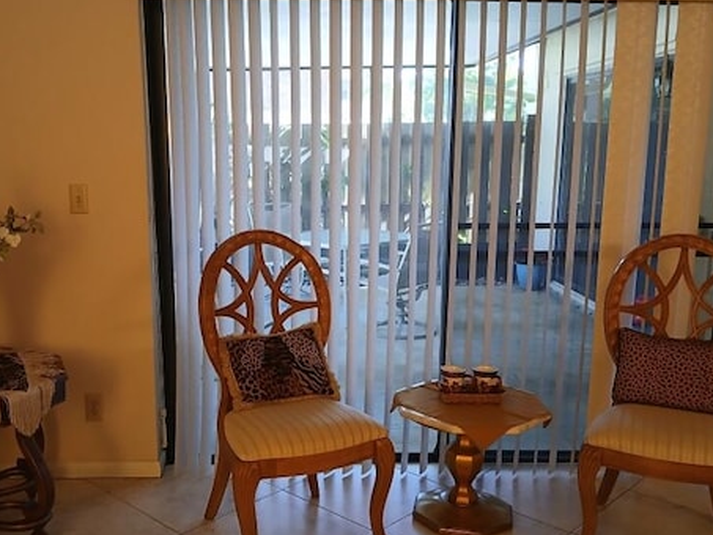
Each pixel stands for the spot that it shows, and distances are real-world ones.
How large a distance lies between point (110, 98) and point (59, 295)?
0.78 metres

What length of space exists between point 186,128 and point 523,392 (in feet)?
5.26

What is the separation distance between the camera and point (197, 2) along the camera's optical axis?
2855mm

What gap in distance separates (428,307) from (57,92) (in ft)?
5.37

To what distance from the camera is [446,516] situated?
2726mm

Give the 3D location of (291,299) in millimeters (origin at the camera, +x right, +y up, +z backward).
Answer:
(-242, -121, -2871)

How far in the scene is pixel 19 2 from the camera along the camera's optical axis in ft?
9.14

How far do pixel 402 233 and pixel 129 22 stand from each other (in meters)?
1.29

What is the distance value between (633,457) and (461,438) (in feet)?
1.81

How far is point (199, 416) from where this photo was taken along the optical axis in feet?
10.2

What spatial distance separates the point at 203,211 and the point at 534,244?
1304 mm

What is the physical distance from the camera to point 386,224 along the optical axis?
303 centimetres

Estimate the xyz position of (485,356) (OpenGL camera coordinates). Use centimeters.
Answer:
(52, -36, -314)

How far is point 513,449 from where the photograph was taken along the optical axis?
127 inches

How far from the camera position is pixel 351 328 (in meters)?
3.08

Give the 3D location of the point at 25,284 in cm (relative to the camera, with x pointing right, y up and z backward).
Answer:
(-128, -6, -294)

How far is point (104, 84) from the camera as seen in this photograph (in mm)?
2848

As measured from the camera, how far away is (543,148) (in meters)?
3.01
